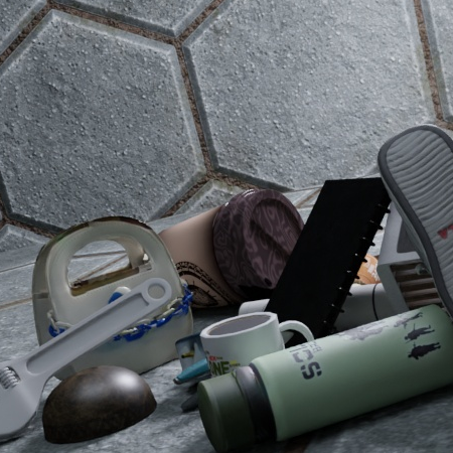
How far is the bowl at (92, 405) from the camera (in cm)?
98.6
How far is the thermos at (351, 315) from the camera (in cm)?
112.6
